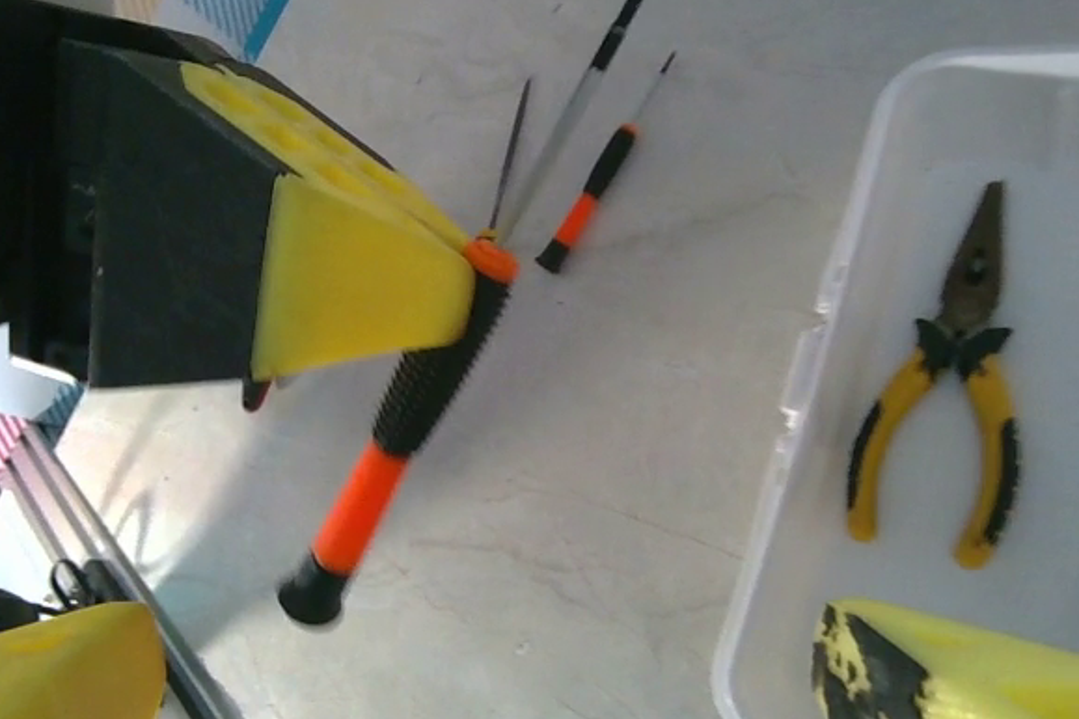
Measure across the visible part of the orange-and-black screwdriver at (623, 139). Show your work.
True size ≈ 14.4 cm
Edge pixels: (546, 267), (674, 57)
Apparent size = √((674 − 546)² + (267 − 57)²) = 246 px
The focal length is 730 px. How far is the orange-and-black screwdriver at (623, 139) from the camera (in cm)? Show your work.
Distance = focal length × true size ÷ apparent size = 730 × 14.4 ÷ 246 = 42.7 cm
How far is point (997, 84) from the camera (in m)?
0.271
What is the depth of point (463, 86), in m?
0.518
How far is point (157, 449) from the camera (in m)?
0.608
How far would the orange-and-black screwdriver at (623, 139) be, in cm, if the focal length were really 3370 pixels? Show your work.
Distance = focal length × true size ÷ apparent size = 3370 × 14.4 ÷ 246 = 197.3 cm
